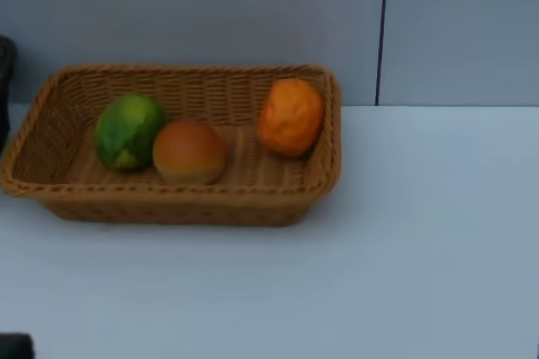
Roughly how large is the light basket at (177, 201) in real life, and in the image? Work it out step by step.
Physical span ≈ 29.4 cm
Edge pixels: (10, 145), (340, 145)
Span in the image = 340 − 10 = 330 px
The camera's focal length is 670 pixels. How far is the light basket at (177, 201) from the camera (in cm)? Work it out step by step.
Depth = focal length × physical span ÷ span in the image = 670 × 29.4 ÷ 330 = 59.7 cm
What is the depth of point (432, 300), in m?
0.537
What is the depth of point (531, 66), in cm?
67.6
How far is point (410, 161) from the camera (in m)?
0.664
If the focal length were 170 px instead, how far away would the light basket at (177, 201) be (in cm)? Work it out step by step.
Depth = focal length × physical span ÷ span in the image = 170 × 29.4 ÷ 330 = 15.1 cm
